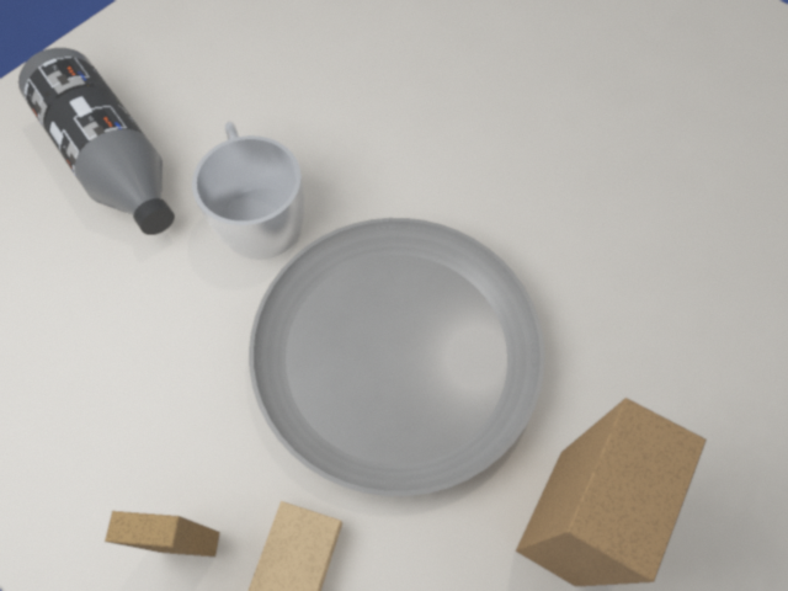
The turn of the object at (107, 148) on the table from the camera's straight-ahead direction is 38 degrees.
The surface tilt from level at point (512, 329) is 35 degrees.
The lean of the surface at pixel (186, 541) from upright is 0 degrees.
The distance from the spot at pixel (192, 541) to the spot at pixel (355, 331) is 199mm.
